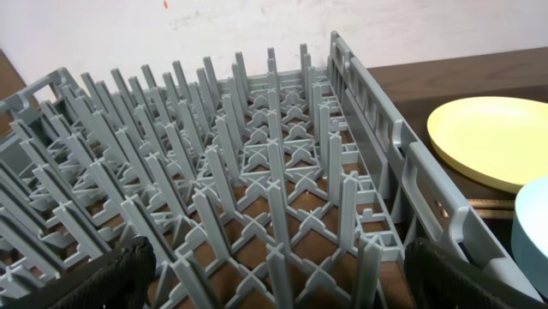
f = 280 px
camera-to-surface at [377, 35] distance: 54.1 cm
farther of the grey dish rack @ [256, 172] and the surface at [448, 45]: The surface at [448, 45]
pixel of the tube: Tube not visible
